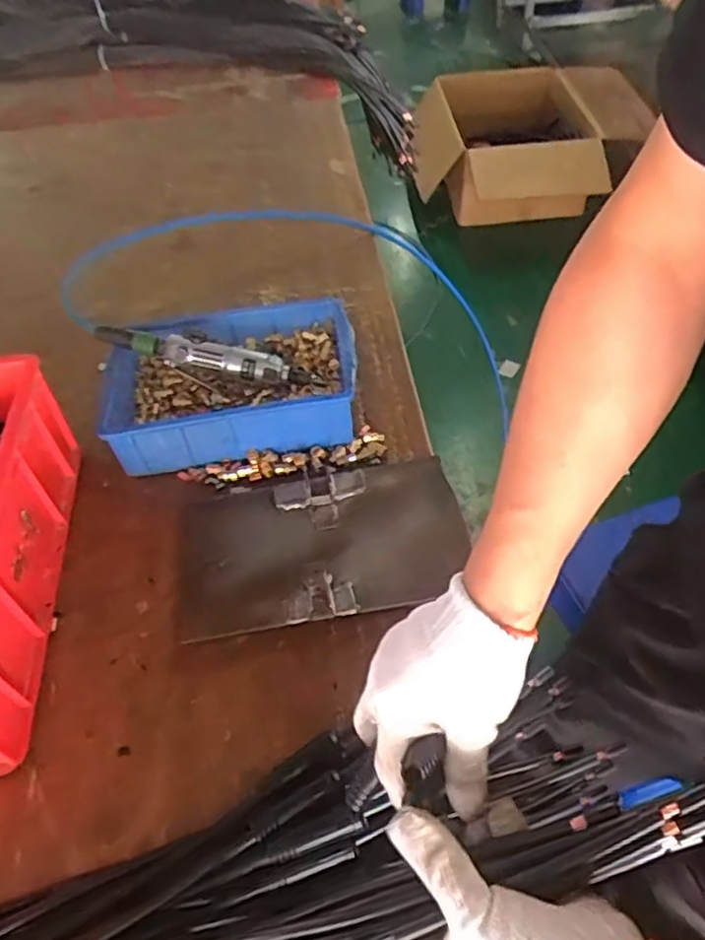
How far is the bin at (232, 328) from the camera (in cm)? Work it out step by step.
Opposite edges: (99, 409), (356, 365)
Actual size ≈ 31.9 cm
Apparent size = sqrt((356 - 99)^2 + (409 - 365)^2) = 261 px
Focal length ≈ 650 px
Distance = focal length * actual size / apparent size = 650 * 31.9 / 261 = 79.4 cm
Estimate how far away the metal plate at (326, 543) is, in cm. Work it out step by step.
Opposite edges: (180, 576), (467, 526)
Actual size ≈ 30.7 cm
Apparent size = sqrt((467 - 180)^2 + (576 - 526)^2) = 291 px
Distance = focal length * actual size / apparent size = 650 * 30.7 / 291 = 68.6 cm
